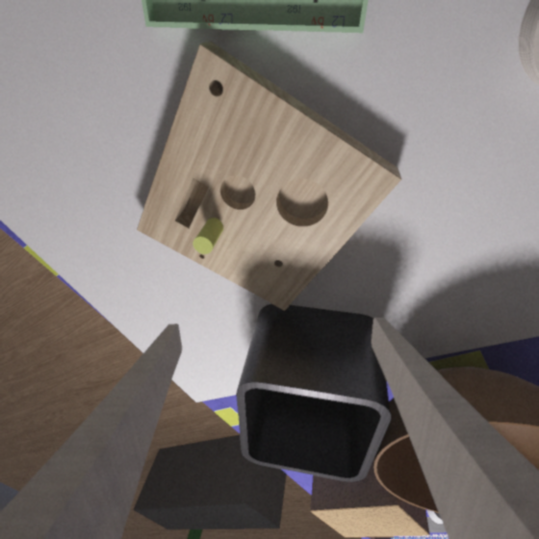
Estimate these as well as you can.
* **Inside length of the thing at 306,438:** 12.9 cm
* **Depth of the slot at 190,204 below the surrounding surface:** 1.9 cm
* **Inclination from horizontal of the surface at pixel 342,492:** 90 deg
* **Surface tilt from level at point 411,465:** 70 deg
